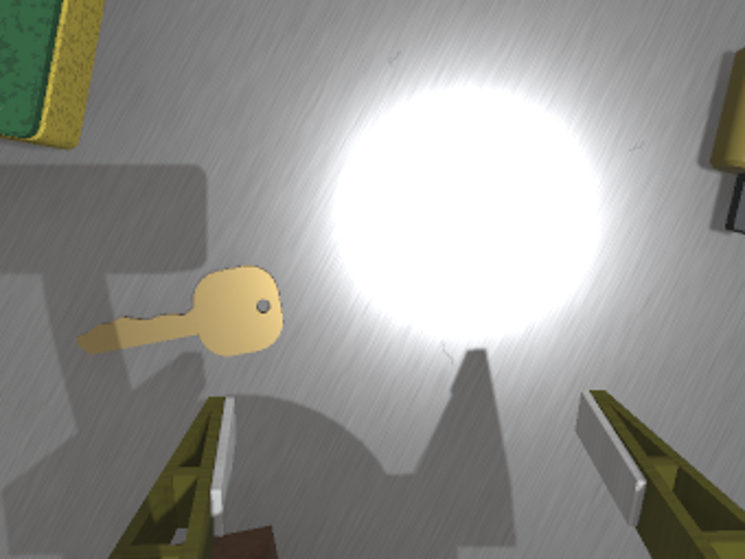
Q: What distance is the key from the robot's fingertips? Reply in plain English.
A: Distance from the fingertips to the key: 2.8 in.
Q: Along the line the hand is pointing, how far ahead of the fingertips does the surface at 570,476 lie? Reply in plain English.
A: Projected onto the approach axis, the distance from the fingertips to the surface at 570,476 comes to 1.4 in.
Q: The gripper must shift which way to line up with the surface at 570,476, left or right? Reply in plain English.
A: The lateral correction needed for the surface at 570,476 is to the right.
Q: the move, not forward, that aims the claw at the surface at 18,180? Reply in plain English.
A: In the plane at right angles to the fingers, the tool must move to align with the surface at 18,180 by 4.0 in to the left and 1.1 in up.
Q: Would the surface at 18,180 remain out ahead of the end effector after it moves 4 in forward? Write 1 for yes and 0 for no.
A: 0
